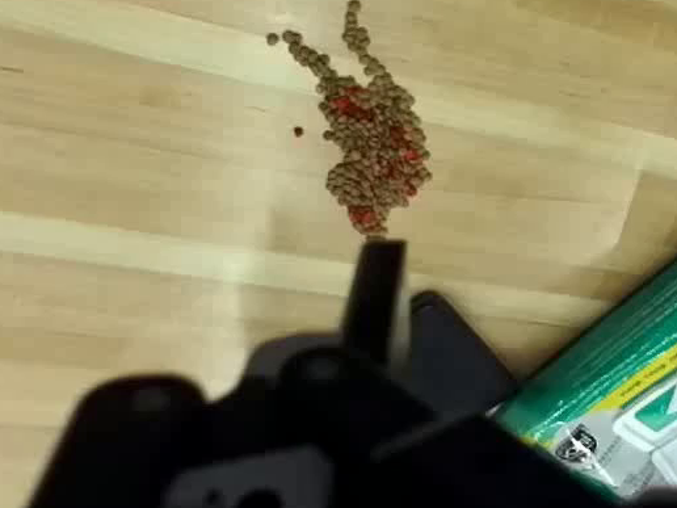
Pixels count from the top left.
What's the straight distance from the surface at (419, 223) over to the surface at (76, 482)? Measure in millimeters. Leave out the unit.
482
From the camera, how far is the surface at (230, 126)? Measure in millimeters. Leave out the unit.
514
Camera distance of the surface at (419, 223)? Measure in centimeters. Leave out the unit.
57.6
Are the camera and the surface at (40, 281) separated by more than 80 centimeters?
no
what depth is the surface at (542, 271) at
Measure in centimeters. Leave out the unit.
61.7
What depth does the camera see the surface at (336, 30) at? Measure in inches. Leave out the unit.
19.2
